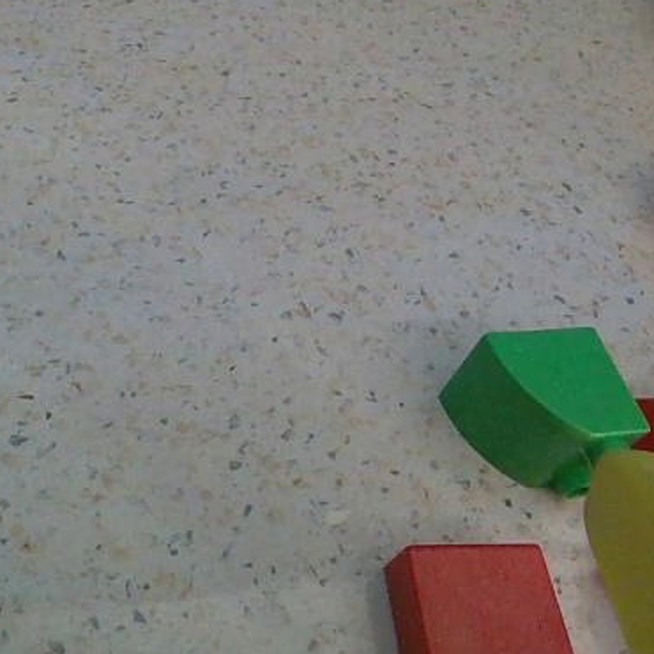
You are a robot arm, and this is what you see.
In a per-half count of items, which half's total, left or right, does the green curved brick located at (538, 400) add to?
right
Counting everything to the gripper's right as seen by the camera, is the red lego located at (462, 600) one of the things counted?
yes
If a horizontal line sweeps down the photo from its top edge, which would it touch first, the red lego located at (462, 600) or the green curved brick located at (538, 400)?
the green curved brick
